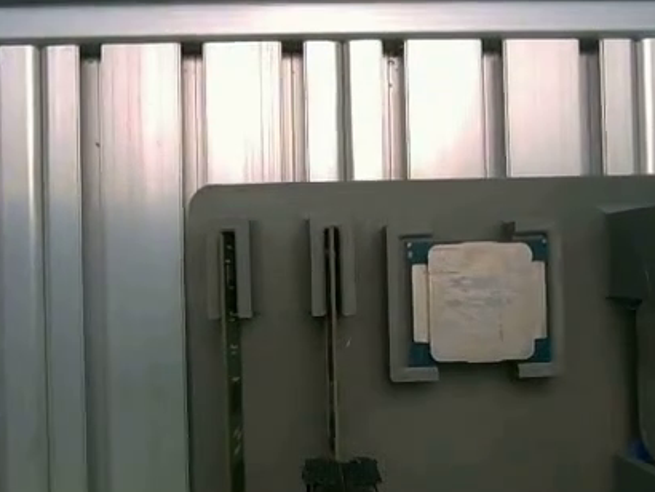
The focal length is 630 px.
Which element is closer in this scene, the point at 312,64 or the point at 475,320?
the point at 475,320

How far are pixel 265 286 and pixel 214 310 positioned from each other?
0.028 meters

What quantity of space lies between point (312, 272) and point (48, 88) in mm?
130

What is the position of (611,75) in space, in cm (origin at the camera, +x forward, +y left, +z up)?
(26.0, -11.4, 6.8)

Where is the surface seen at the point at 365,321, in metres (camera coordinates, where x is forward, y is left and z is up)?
(0.239, -0.014, -0.029)

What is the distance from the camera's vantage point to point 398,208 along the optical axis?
0.243 meters

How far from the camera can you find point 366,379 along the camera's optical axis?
0.238 metres

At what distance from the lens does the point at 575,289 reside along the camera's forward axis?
0.807 ft

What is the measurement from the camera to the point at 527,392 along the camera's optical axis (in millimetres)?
242

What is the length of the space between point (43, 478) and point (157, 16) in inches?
7.36

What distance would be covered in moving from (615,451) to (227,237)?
17.0 cm

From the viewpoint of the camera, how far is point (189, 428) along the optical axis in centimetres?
24.1

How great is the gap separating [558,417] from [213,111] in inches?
7.05

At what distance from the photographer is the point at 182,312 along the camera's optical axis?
242 millimetres

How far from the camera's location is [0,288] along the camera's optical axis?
240 mm

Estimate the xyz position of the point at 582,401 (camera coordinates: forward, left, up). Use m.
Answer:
(0.244, -0.098, -0.060)

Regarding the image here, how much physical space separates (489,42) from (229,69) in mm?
105

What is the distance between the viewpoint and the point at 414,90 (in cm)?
25.4

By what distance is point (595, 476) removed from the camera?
0.798 ft

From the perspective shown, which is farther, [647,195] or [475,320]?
[647,195]
